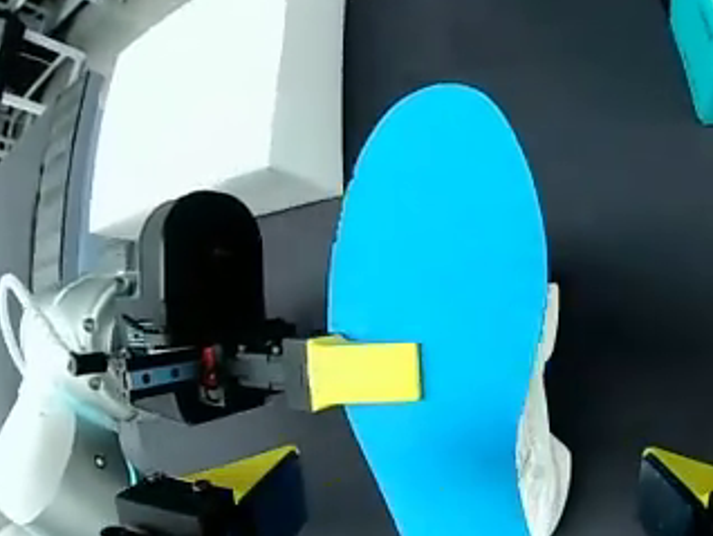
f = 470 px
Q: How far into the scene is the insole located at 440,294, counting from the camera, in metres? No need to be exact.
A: approximately 0.17 metres
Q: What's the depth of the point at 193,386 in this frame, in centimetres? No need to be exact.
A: approximately 20 centimetres
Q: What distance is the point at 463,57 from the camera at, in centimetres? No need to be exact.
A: approximately 50 centimetres
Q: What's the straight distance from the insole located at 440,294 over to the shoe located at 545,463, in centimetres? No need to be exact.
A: approximately 29 centimetres
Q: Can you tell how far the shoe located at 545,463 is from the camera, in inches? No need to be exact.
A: approximately 14 inches
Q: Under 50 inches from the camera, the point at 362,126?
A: yes
